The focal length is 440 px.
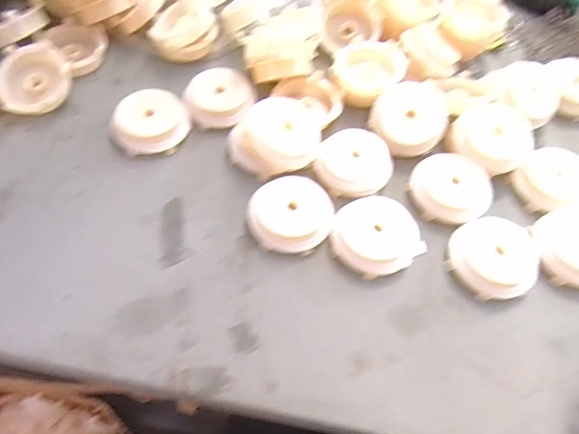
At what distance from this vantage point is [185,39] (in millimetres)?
388

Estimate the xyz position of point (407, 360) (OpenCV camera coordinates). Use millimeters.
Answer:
(74, 90, 275)

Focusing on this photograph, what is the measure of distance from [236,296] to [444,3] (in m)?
0.343

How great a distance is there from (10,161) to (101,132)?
69mm

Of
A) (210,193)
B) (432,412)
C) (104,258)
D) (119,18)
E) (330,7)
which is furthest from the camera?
(330,7)

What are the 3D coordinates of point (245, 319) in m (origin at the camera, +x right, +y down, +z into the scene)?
(-0.028, 0.065, 0.280)

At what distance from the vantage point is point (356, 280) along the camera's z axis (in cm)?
29.9

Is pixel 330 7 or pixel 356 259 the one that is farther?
pixel 330 7

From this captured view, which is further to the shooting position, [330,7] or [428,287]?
[330,7]

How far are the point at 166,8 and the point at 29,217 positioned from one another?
8.87 inches

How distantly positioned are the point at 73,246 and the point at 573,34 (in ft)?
1.704

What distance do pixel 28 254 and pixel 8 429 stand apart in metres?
0.498

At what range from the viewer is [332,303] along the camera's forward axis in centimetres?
29.0

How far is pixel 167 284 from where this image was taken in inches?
11.40

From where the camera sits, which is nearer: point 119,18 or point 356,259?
point 356,259

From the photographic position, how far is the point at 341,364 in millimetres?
271

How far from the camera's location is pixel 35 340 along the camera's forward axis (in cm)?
26.6

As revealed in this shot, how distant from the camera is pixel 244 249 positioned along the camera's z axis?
30.4cm

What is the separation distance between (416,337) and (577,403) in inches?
3.98

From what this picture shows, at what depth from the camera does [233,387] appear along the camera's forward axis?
25.8 centimetres

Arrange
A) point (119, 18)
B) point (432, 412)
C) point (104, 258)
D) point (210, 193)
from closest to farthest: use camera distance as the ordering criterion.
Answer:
point (432, 412)
point (104, 258)
point (210, 193)
point (119, 18)

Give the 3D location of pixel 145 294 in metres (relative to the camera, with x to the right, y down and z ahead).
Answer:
(-0.094, 0.050, 0.285)

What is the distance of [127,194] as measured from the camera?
0.322 m
